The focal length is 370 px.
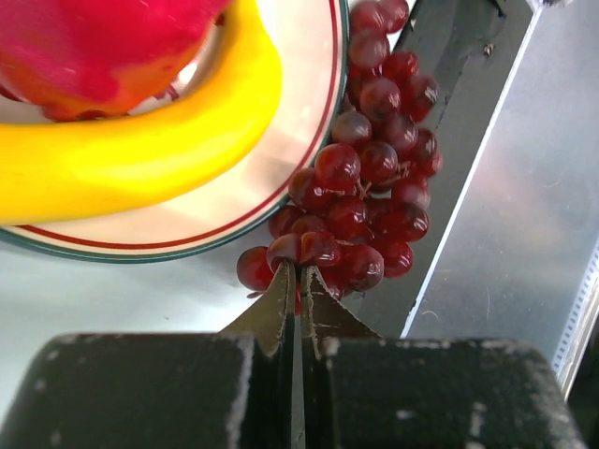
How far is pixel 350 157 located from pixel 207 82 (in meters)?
0.069

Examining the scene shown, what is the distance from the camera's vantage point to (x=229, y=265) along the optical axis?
0.200 metres

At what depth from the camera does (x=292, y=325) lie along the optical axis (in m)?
0.088

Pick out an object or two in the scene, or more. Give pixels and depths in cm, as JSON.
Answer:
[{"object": "black strip", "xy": [449, 56], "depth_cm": 26.8}, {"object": "plate", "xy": [234, 220], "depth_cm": 17.4}, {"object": "metal rail", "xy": [524, 235], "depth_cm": 38.3}]

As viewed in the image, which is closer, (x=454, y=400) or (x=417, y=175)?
(x=454, y=400)

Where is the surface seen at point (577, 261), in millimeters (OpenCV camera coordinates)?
(365, 45, 480)

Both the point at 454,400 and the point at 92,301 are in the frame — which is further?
the point at 92,301

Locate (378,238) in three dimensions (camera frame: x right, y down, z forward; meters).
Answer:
(0.038, 0.006, 0.184)

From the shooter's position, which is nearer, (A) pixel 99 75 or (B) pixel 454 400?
(B) pixel 454 400

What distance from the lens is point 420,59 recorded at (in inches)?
9.99

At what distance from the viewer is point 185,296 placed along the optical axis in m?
0.189

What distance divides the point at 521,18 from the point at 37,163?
0.370m

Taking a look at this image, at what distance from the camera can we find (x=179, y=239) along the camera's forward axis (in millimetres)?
161

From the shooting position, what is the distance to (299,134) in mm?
190

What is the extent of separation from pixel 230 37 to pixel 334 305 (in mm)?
126

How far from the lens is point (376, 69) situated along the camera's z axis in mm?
192

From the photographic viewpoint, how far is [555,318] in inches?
18.55

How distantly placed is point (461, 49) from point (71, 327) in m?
0.308
